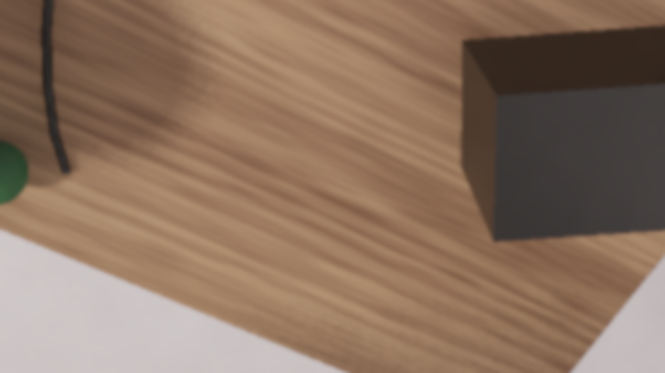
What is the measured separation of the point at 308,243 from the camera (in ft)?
1.165

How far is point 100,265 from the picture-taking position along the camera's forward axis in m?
0.355

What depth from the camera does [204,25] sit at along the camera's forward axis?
30.9 cm

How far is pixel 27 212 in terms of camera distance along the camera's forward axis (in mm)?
341

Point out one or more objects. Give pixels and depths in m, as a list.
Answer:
- block (606, 131): 0.276 m

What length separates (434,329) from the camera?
37.8cm

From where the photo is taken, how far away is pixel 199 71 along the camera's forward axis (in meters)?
0.317

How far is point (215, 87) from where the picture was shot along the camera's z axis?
0.321m

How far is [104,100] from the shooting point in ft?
1.052
